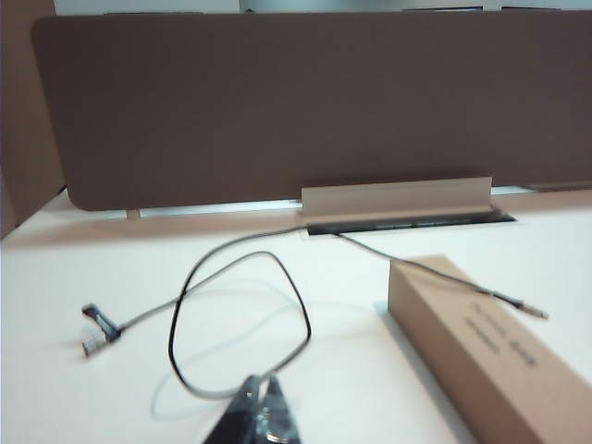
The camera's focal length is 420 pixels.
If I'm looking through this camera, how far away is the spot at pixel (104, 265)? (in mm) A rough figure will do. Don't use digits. six hundred thirty millimetres
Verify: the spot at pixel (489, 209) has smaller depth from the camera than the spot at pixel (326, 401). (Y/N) N
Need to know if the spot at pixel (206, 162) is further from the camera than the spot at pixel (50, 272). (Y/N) Y
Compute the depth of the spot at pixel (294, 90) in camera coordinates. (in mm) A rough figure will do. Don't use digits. seven hundred twenty-seven millimetres
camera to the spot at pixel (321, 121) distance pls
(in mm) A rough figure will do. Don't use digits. seven hundred fifty-six millimetres
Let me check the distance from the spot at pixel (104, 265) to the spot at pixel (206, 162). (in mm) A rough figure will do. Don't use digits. two hundred fifty-three millimetres
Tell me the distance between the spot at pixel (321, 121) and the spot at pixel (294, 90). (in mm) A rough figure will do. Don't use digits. seventy-three millimetres
